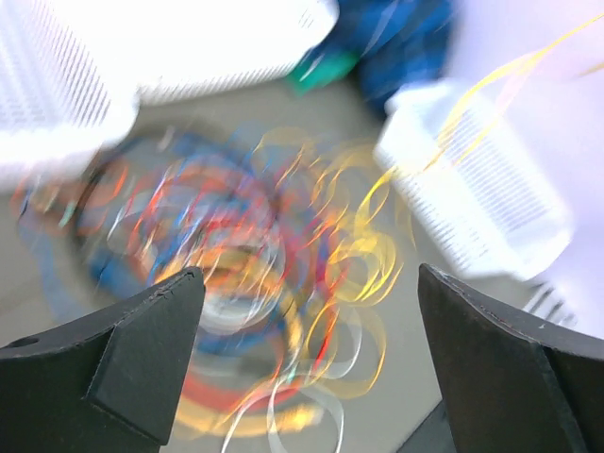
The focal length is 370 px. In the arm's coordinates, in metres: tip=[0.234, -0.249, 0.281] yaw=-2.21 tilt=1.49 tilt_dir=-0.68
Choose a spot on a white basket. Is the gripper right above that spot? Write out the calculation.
White basket: at (68, 106)
Where the gripper would land: (180, 390)
Offset right in the image ≈ -0.180 m
Offset up in the image ≈ 0.261 m
Image right, in the arm's axes = (cos(yaw), sin(yaw)) = (cos(-2.21), sin(-2.21)) = (-0.597, -0.803)
Image up, in the arm's axes = (-sin(yaw), cos(yaw)) = (0.803, -0.597)
Move = offset right × image right + offset up × image up = -0.180 × (-0.597, -0.803) + 0.261 × (0.803, -0.597) = (0.317, -0.011) m
Goal = tip + move = (0.234, -0.249) + (0.317, -0.011) = (0.551, -0.260) m
Distance to move = √(0.317² + (-0.011)²) = 0.317 m
Lined up (within 0.02 m)? 0.317 ≥ 0.02, so no
